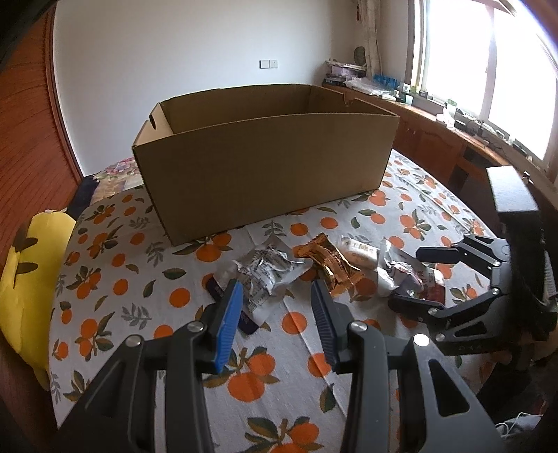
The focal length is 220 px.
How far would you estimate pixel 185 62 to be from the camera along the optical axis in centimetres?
122.5

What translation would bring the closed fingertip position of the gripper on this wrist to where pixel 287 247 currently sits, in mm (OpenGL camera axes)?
(10, 19, -76)

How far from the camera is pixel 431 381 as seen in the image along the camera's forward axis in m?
0.042

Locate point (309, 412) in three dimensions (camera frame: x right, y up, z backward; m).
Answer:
(0.023, -0.130, -0.111)

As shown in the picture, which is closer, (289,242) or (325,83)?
(289,242)

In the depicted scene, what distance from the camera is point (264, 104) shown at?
0.357 meters

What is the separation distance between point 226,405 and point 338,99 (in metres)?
0.429

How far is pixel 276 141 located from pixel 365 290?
161 millimetres

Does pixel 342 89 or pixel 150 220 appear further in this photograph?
pixel 342 89

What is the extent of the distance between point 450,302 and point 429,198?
0.204 meters

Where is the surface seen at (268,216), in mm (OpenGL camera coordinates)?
(-11, 17, -249)

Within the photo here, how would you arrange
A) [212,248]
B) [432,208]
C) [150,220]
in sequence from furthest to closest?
1. [432,208]
2. [150,220]
3. [212,248]

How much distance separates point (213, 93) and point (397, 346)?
408 millimetres

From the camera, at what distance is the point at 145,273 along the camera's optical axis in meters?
0.192

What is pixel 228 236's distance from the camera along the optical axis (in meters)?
0.233

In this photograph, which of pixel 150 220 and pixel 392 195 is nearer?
pixel 150 220

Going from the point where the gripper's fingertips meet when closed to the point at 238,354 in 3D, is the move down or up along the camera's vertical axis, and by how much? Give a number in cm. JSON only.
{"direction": "down", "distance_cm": 6.1}

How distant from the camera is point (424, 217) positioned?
0.263m

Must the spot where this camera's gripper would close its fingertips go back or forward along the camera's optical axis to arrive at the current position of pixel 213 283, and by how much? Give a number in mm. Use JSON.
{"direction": "forward", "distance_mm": 55}

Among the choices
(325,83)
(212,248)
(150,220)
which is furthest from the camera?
(325,83)

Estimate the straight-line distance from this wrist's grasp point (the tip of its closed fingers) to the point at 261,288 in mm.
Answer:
45

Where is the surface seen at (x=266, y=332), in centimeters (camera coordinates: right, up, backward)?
(-0.9, -8.2, -15.8)

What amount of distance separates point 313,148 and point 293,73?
204.3 cm

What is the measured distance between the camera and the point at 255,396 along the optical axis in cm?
12.1

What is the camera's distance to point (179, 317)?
0.533 ft

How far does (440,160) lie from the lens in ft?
3.370

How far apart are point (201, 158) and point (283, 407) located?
0.671 feet
